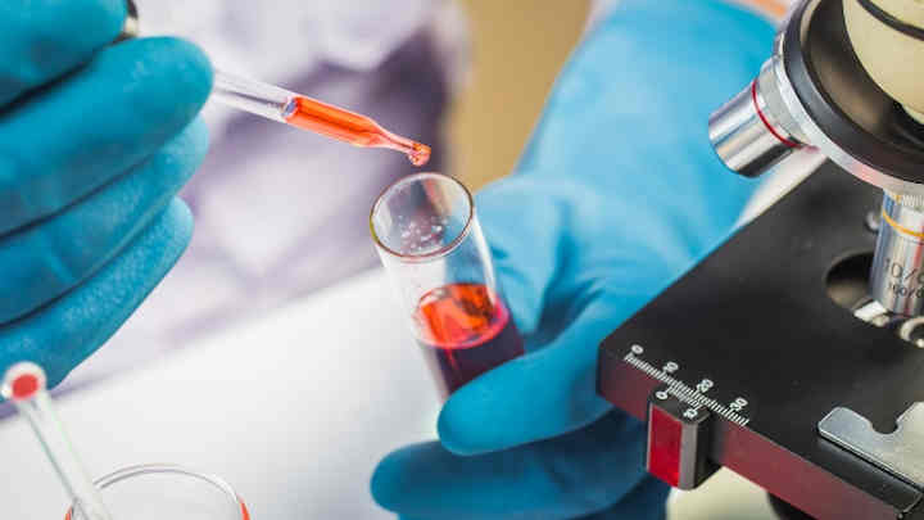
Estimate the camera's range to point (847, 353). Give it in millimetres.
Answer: Point (847, 353) sits about 372 mm away.
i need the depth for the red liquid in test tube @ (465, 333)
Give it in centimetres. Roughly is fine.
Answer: 41 cm or so.
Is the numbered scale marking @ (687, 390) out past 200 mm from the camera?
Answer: Yes
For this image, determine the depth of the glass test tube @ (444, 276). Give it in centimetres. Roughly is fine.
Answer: Close to 40 cm.
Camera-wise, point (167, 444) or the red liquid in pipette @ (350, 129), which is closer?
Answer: The red liquid in pipette @ (350, 129) is nearer.
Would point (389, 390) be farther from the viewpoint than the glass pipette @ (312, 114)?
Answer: Yes
